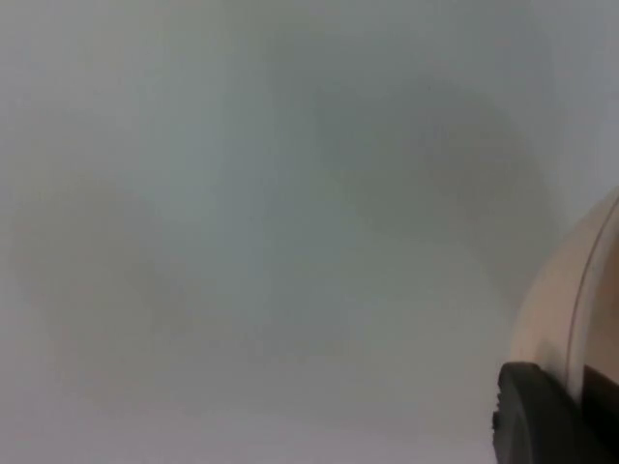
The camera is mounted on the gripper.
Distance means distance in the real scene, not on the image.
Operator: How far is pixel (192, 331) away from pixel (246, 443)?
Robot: My estimate is 51 millimetres.
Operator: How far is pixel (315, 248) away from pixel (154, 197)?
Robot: My estimate is 73 millimetres.
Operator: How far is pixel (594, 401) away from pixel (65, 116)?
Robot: My estimate is 234 millimetres.
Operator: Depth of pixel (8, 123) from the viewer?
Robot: 256 millimetres from the camera.
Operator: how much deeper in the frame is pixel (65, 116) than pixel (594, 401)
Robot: Estimated 156 millimetres.
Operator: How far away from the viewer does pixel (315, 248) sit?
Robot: I'd say 258 millimetres.
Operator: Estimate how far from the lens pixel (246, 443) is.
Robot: The camera is 247 millimetres from pixel (246, 443).
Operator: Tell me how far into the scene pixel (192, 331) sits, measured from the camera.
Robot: 249 millimetres from the camera.
